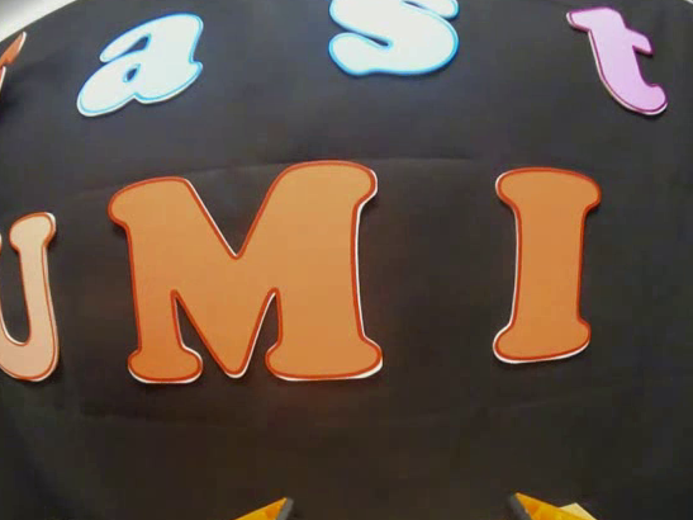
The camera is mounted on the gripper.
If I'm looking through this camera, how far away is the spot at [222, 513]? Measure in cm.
51.8 centimetres
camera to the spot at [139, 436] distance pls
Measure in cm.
51.7 centimetres
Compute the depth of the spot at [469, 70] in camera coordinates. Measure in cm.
49.6 centimetres
